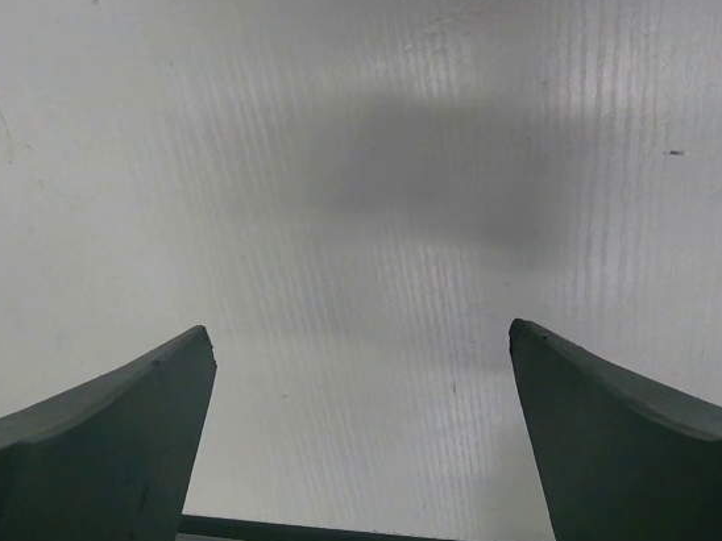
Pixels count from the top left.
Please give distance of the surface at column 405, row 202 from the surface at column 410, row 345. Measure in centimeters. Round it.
approximately 6 cm
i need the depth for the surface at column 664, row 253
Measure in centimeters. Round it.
approximately 18 cm
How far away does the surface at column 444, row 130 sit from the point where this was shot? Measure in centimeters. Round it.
approximately 18 cm
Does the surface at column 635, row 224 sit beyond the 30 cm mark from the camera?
no
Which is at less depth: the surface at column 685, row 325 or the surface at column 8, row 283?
the surface at column 685, row 325
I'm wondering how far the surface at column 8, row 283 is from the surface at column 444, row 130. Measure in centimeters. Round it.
approximately 23 cm
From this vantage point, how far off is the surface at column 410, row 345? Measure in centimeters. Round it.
approximately 22 cm
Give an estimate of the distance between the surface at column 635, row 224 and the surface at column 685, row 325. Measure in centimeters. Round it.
approximately 4 cm
